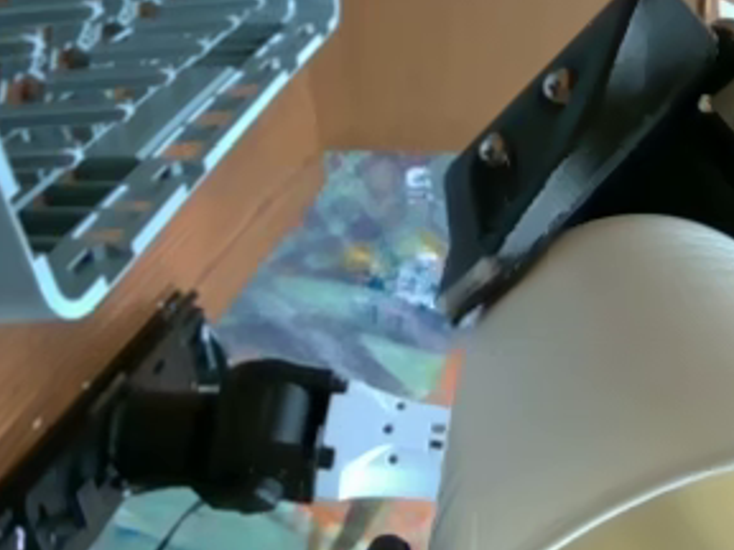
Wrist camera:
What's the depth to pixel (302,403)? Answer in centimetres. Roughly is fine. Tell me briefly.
The depth is 49 cm.
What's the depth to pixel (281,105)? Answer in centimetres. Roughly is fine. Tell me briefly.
The depth is 89 cm.
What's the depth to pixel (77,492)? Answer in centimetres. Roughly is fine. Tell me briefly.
The depth is 51 cm.
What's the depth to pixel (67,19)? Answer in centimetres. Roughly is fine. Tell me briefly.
The depth is 41 cm.
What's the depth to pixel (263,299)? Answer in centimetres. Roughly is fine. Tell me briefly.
The depth is 112 cm.
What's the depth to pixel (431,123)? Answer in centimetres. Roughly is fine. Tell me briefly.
The depth is 97 cm.
